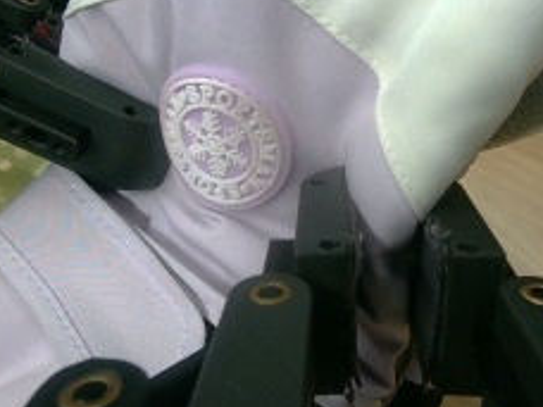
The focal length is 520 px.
Operator: What distance separates the snowflake badge from the camera in cm?
Robot: 10 cm
Operator: the snowflake badge, width
(Unit: cm)
Robot: 3 cm
